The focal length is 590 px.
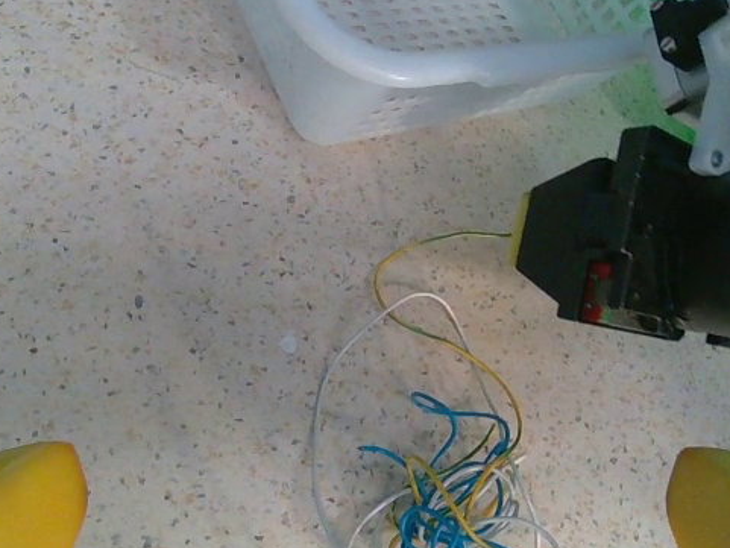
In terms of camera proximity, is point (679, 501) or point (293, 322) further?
point (293, 322)

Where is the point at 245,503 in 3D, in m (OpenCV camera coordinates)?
(-0.045, 0.086, 0.223)

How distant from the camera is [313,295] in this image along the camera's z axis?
0.266m

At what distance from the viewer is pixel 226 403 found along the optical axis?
0.235 meters

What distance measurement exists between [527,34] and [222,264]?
0.843ft

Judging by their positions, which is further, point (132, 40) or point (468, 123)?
point (468, 123)

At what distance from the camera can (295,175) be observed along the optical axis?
28.7 cm

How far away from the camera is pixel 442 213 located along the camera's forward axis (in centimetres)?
31.1

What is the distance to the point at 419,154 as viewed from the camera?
32.1cm

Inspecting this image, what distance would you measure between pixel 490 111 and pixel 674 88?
5.14 inches

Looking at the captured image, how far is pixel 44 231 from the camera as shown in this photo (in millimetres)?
235

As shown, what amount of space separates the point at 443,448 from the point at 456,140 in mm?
171

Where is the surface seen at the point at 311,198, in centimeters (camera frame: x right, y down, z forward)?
(-2.6, -3.7, 28.6)

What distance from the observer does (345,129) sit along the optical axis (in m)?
0.273

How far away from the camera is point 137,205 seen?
25.3 cm

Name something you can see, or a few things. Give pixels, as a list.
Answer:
- cables [449,536]

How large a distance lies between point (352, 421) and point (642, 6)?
28.3 cm

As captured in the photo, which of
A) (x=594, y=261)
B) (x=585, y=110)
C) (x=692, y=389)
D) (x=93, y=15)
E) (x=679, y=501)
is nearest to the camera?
(x=679, y=501)
